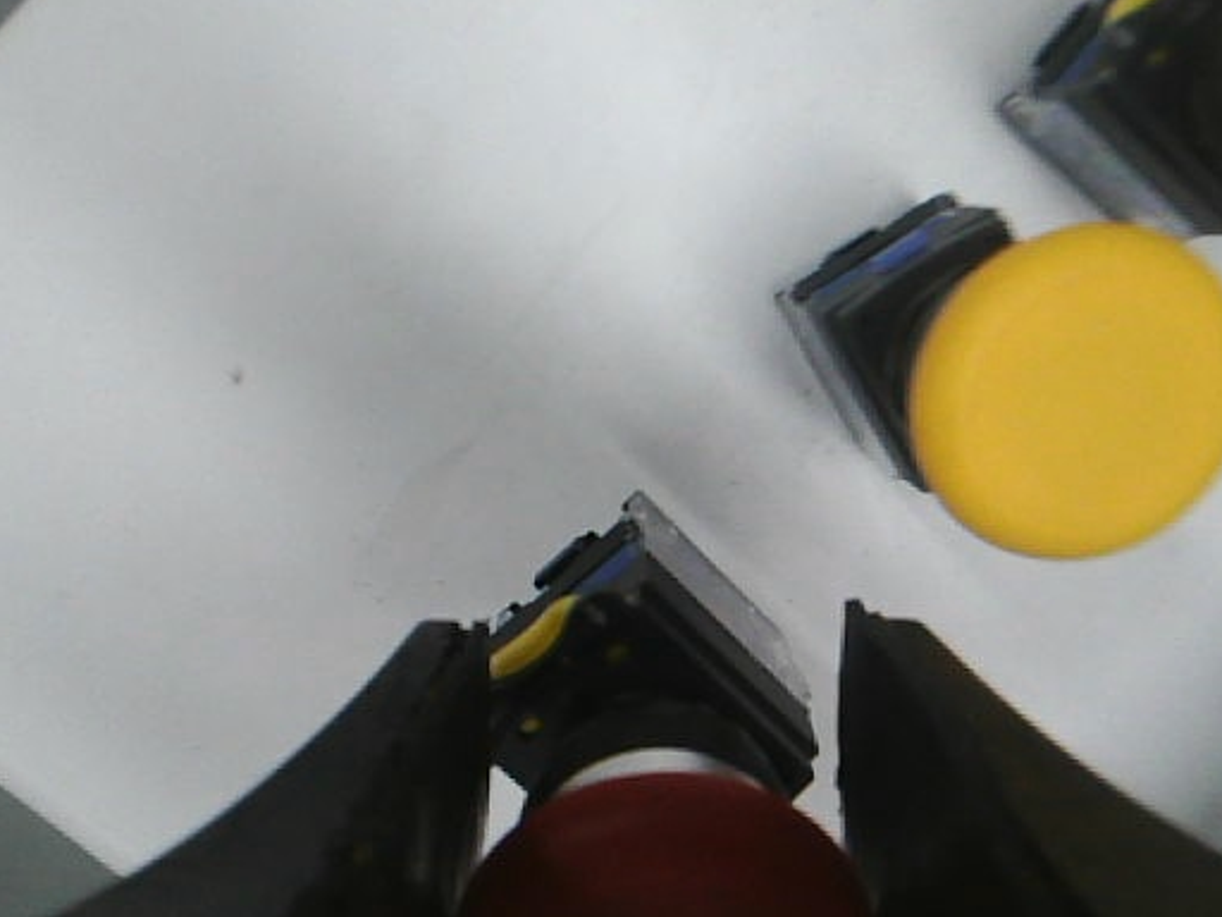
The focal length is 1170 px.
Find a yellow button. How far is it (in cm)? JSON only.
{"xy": [1079, 378], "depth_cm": 12.9}
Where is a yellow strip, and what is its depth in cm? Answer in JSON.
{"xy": [511, 657], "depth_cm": 15.1}
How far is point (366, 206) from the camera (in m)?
0.191
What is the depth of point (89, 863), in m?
0.210
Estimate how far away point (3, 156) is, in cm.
18.5
